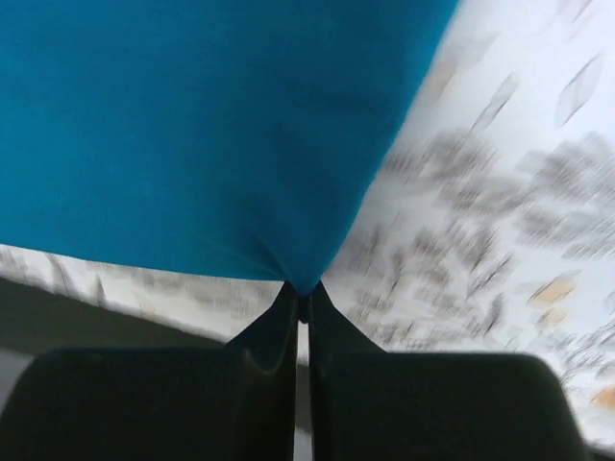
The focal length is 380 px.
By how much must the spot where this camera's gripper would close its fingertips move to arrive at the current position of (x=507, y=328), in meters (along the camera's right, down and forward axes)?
(0.089, 0.022, 0.014)

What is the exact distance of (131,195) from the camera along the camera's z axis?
0.129 meters

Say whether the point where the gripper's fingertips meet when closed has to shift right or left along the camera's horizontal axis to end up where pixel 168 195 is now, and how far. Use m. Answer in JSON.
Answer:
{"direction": "left", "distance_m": 0.045}

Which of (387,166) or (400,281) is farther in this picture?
(400,281)

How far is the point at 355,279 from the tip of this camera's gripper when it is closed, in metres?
0.021

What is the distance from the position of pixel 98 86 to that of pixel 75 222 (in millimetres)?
62

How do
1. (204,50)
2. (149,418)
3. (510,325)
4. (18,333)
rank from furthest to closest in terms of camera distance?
1. (18,333)
2. (510,325)
3. (204,50)
4. (149,418)

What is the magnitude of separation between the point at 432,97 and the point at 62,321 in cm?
23.8

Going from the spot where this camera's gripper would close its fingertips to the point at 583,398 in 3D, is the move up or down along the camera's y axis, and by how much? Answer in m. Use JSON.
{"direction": "down", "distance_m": 0.067}

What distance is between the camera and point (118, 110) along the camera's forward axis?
0.106m

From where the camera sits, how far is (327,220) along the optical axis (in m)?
0.126

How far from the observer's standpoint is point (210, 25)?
0.086 m

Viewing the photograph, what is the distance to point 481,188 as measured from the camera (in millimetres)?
114

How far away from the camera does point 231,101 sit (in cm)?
10.0

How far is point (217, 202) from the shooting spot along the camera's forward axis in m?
0.126

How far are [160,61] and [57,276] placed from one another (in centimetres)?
14.6

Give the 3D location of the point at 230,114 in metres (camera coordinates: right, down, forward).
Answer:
(-0.021, -0.033, 0.102)

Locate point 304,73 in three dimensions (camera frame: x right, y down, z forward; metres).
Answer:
(-0.001, -0.040, 0.093)

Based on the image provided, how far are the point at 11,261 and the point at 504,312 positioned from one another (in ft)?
0.761

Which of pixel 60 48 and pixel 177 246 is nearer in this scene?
pixel 60 48

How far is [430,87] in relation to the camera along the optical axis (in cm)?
9.4

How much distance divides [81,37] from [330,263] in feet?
0.339

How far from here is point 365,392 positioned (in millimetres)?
31

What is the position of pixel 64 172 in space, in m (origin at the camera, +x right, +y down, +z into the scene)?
(-0.082, -0.021, 0.126)

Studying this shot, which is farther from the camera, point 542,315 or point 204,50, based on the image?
point 542,315

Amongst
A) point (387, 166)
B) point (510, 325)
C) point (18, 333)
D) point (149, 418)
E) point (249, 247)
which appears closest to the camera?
point (149, 418)

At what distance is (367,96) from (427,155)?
0.086ft
